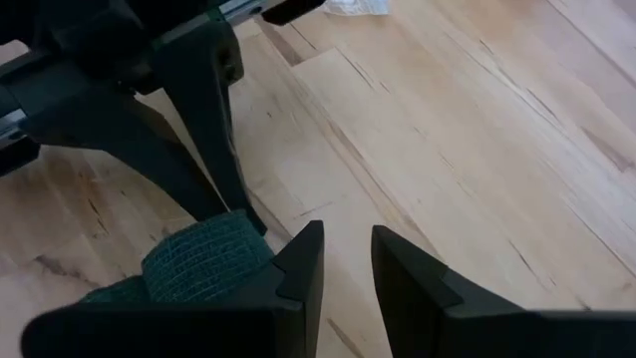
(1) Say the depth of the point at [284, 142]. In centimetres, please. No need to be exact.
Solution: Roughly 17 cm.
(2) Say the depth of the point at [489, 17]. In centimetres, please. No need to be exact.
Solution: Roughly 23 cm.
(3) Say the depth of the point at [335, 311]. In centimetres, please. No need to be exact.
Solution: Roughly 15 cm.
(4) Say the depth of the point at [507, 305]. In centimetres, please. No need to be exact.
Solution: Roughly 6 cm.
